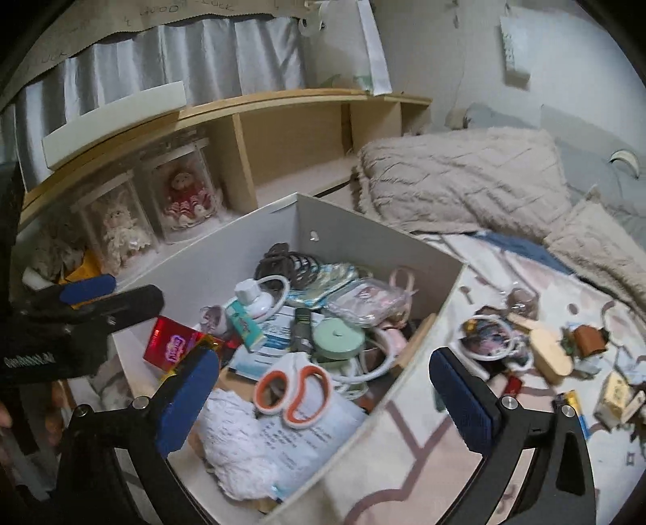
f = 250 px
- the surface at (x=470, y=172) vs the surface at (x=242, y=309) closest: The surface at (x=242, y=309)
- more distant of the surface at (x=296, y=396) / the surface at (x=316, y=154): The surface at (x=316, y=154)
- depth reading for the surface at (x=261, y=481): 11.8 centimeters
- the surface at (x=303, y=201) distance from the surface at (x=242, y=309): 18.5 centimeters
- direct distance the surface at (x=391, y=437)–the surface at (x=316, y=154): 96.3 centimeters
- the surface at (x=470, y=172) → the surface at (x=261, y=481) length: 66.9 centimeters
